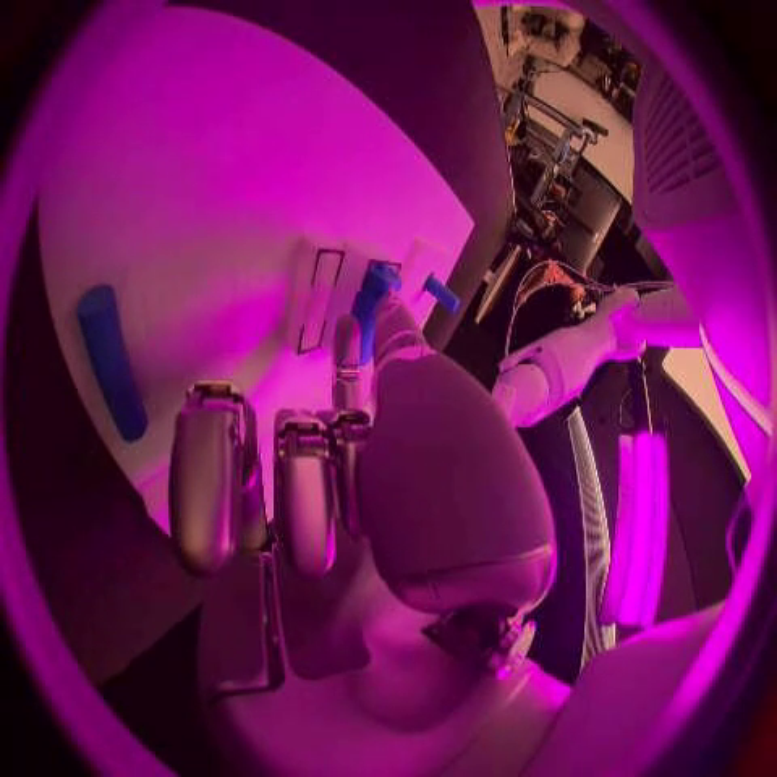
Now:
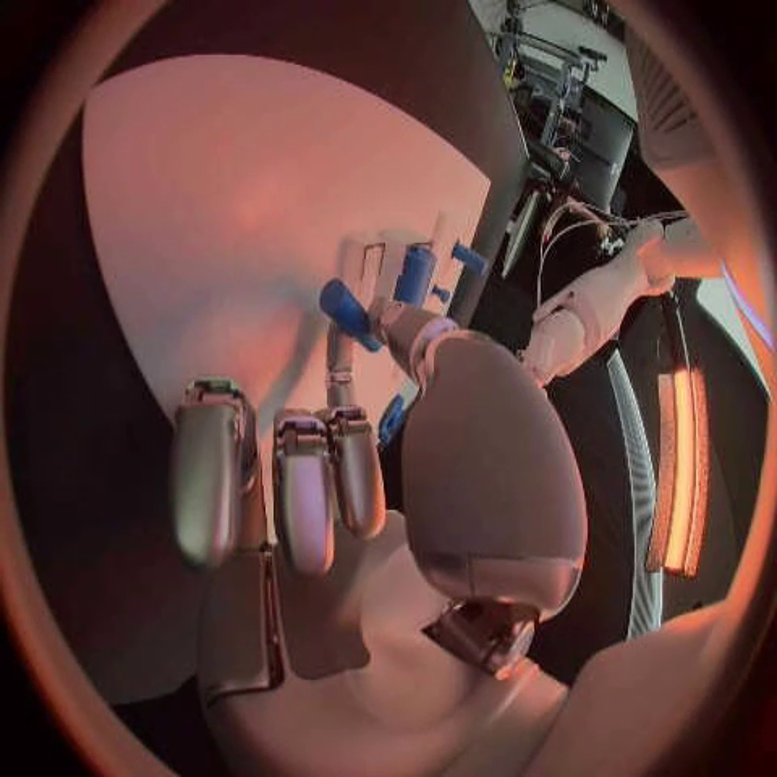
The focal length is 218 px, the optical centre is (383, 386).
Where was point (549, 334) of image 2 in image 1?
[513, 385]
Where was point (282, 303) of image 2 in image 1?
[220, 293]
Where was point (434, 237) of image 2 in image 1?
[406, 262]
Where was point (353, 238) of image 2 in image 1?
[309, 240]
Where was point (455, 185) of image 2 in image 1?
[436, 215]
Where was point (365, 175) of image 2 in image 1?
[334, 174]
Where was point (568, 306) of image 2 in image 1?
[535, 360]
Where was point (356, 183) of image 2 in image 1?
[323, 181]
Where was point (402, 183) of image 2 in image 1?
[376, 195]
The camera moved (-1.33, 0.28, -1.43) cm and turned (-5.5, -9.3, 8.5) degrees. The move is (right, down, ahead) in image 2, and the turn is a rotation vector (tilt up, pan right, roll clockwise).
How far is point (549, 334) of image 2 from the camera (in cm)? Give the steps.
Match in image 1: (513, 385)
Lens distortion: too large to triangulate
Depth ≈ 29.7 cm
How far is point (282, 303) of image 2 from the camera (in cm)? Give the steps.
Match in image 1: (220, 293)
Lens distortion: too large to triangulate
Depth ≈ 10.0 cm
